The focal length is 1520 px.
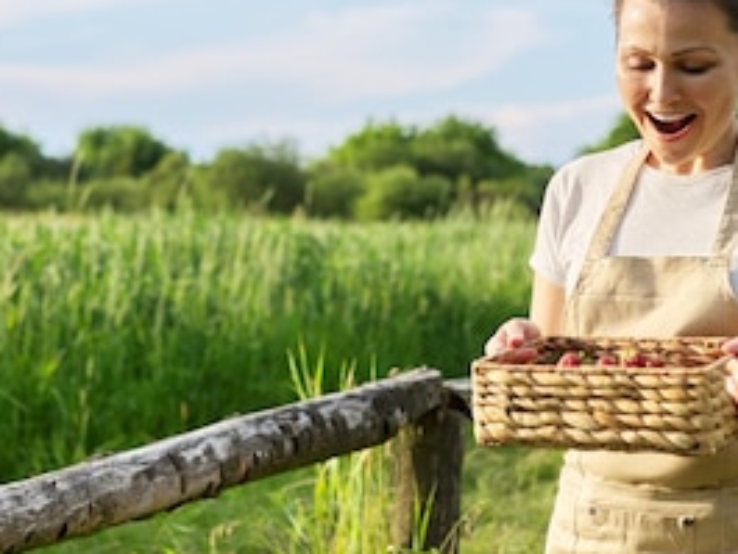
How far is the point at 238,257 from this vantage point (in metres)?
8.57

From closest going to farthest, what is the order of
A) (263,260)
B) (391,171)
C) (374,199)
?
(263,260)
(374,199)
(391,171)

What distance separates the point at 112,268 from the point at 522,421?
19.2 feet

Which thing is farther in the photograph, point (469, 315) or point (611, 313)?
point (469, 315)

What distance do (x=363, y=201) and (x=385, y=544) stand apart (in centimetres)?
2280

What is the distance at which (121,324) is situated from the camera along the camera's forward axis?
7.43 metres

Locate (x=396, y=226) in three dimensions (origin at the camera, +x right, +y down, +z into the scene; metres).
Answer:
(0.27, -0.49, 14.78)

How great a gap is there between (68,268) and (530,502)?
3048 millimetres

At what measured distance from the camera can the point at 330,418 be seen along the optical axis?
3280mm

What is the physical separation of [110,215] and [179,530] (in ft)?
14.9

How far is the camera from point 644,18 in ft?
7.69

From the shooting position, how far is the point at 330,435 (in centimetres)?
327

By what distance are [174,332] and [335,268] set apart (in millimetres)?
2235

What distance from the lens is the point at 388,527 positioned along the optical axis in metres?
3.58

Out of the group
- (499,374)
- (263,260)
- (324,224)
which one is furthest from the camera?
(324,224)

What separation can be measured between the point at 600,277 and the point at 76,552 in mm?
3730

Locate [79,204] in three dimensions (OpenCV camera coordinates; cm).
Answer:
(-188, -47, 989)

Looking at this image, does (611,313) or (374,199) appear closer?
(611,313)

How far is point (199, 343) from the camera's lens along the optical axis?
7747 mm

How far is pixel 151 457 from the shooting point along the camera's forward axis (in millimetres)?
3050

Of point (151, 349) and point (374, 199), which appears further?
point (374, 199)

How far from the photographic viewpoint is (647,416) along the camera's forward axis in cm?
214

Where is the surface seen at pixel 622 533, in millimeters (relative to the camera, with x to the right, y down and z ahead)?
(405, 409, 2424)
